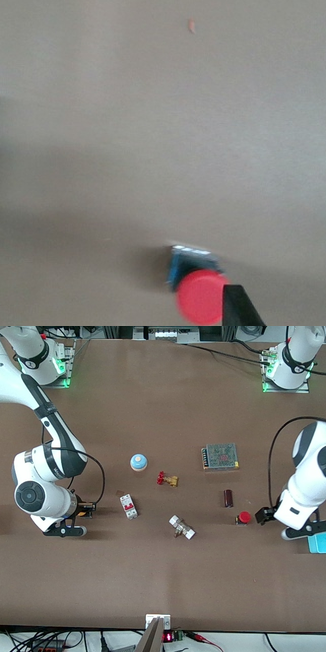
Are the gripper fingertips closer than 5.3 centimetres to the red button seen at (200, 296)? nope
